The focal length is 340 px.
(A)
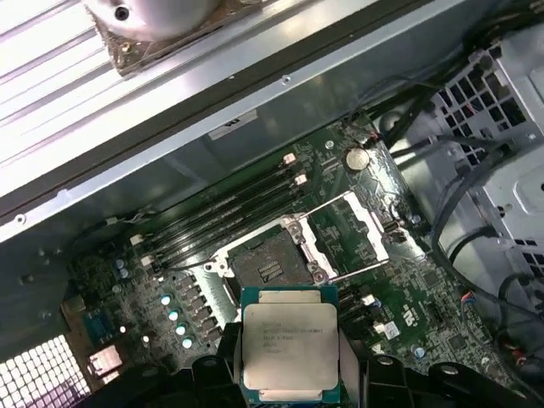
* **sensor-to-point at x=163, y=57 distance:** 33 cm
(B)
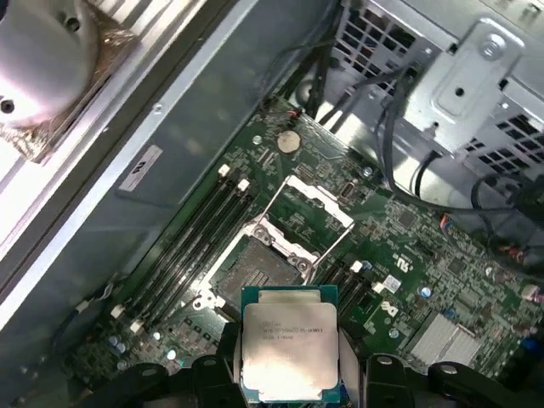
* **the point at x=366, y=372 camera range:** 11 cm
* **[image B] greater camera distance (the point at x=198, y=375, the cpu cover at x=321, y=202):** The cpu cover at x=321, y=202
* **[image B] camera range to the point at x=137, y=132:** 15 cm
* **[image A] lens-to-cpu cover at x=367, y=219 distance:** 30 cm
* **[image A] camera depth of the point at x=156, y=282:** 30 cm
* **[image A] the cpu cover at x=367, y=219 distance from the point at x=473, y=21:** 16 cm
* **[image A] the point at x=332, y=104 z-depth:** 26 cm
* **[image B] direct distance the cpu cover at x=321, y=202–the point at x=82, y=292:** 20 cm
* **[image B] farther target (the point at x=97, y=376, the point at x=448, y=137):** The point at x=97, y=376
